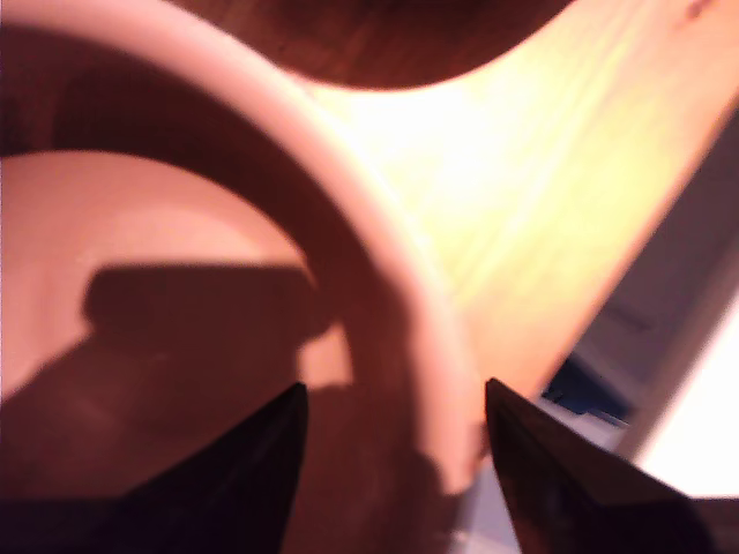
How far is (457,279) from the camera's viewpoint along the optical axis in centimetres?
20.2

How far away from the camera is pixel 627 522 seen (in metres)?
0.068

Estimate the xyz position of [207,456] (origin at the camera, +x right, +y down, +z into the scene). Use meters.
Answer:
(-0.030, 0.032, 0.094)

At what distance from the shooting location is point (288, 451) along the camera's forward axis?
0.112 meters

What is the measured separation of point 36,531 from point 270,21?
0.543ft

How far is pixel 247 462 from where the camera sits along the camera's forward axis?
92mm

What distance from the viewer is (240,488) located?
0.089 m

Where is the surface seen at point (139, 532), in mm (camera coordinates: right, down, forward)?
(-27, 30, 62)

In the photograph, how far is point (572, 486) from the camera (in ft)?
0.273

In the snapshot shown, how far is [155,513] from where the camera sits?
0.068m

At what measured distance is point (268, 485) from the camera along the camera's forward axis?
0.102 meters

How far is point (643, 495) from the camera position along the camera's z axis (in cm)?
7.8

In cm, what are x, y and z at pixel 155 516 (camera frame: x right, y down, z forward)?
(-2.7, 3.0, 6.6)
